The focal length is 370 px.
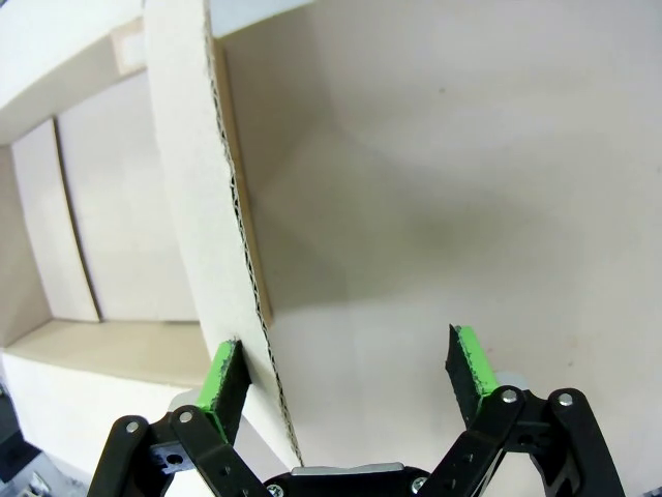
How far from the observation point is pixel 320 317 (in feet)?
1.05

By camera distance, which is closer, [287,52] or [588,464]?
[588,464]

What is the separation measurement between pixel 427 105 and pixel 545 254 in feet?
0.47

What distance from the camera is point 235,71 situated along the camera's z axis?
0.908ft

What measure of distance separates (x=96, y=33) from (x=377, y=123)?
21.4 cm

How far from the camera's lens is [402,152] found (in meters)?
0.27

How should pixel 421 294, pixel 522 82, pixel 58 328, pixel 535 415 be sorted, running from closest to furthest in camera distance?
1. pixel 535 415
2. pixel 522 82
3. pixel 421 294
4. pixel 58 328

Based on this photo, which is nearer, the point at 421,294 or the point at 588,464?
the point at 588,464

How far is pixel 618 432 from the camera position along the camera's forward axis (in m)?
0.28

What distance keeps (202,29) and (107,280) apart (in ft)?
1.09

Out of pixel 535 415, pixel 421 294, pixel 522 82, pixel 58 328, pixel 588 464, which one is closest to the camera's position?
pixel 588 464

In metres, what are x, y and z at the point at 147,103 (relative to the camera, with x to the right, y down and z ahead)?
(-0.167, -0.139, 0.294)

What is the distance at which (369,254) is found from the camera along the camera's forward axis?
0.962ft

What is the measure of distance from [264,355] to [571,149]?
254mm

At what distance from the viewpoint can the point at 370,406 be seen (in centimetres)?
33.5

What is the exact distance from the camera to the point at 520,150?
24.4 centimetres

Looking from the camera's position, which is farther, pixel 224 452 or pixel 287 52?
pixel 287 52

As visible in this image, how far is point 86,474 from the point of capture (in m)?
0.55

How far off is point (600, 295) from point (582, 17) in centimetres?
22.5

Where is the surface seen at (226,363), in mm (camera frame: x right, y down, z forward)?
(-38, 38, 127)

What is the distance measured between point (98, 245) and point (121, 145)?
115mm

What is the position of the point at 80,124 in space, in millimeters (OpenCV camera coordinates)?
(-265, -138, 318)

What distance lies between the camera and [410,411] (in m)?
0.33
